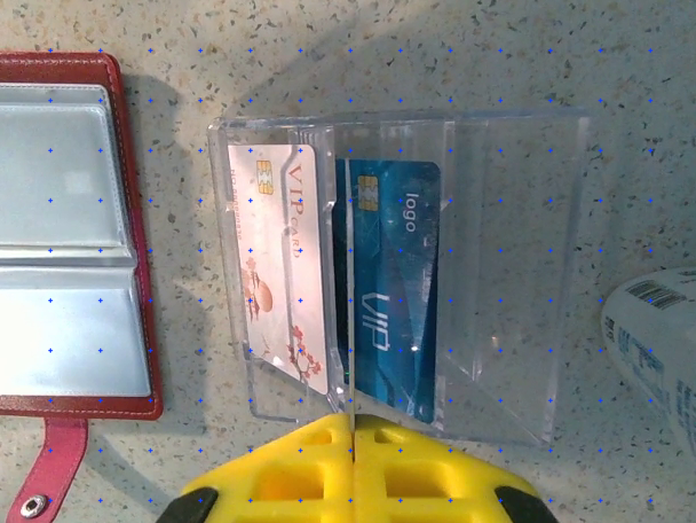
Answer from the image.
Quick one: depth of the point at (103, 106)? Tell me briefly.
I'd say 16.6 cm.
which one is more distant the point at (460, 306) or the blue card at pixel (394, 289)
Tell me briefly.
That's the point at (460, 306).
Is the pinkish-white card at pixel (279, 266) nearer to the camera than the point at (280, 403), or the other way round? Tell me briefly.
The nearer one is the pinkish-white card at pixel (279, 266).
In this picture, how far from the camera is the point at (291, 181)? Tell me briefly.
14.2 cm or so.
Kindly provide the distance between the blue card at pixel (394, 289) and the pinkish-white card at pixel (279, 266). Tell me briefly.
~4.0 cm
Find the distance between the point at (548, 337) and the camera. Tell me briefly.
19.8 cm.
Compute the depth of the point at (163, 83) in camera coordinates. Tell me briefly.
Somewhere near 17.2 cm.
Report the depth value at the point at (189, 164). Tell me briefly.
18.1 cm, roughly.
